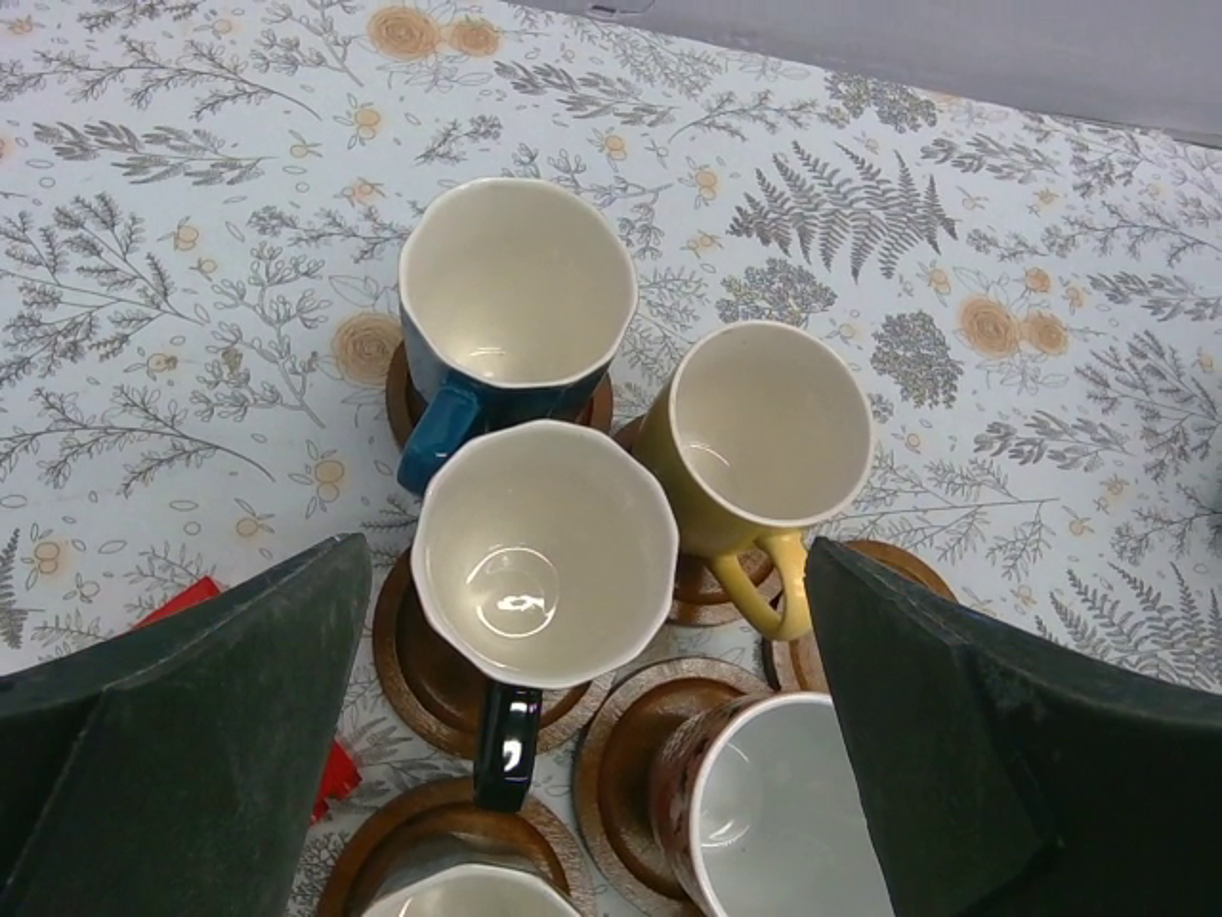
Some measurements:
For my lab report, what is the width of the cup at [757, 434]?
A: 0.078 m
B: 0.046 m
A
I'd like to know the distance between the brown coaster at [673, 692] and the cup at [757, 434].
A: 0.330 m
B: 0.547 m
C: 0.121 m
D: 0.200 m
C
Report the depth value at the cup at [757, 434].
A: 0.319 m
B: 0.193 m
A
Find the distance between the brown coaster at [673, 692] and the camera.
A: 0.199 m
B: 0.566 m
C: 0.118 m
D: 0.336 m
D
